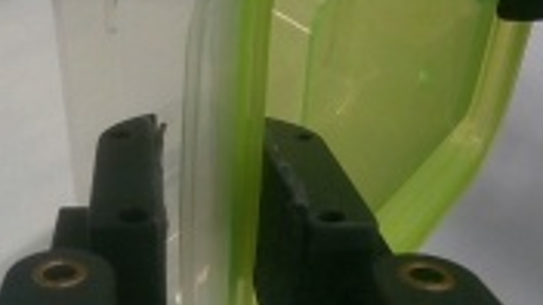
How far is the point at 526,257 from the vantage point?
0.32 metres

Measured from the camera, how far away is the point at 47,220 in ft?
0.61

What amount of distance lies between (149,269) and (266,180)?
0.082 feet

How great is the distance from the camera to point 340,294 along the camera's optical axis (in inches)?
3.31

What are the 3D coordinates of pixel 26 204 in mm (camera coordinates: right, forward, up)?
(-70, 184, -15)

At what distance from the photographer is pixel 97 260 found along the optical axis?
0.248 ft

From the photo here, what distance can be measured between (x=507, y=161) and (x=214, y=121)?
0.917ft

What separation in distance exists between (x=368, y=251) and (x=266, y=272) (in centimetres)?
1.9

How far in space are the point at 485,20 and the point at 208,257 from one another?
0.14m

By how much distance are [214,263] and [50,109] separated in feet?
0.40

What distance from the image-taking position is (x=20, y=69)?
20.8cm

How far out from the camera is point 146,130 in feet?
0.36

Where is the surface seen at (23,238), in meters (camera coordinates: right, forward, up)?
(-0.069, 0.178, -0.024)

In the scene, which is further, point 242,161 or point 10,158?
point 10,158

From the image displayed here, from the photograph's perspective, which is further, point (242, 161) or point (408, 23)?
point (408, 23)

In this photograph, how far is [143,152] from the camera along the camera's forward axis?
0.332 ft

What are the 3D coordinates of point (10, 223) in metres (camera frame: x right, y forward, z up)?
(-0.073, 0.178, -0.020)

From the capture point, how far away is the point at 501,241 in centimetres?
31.1

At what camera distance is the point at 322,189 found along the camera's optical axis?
0.300ft
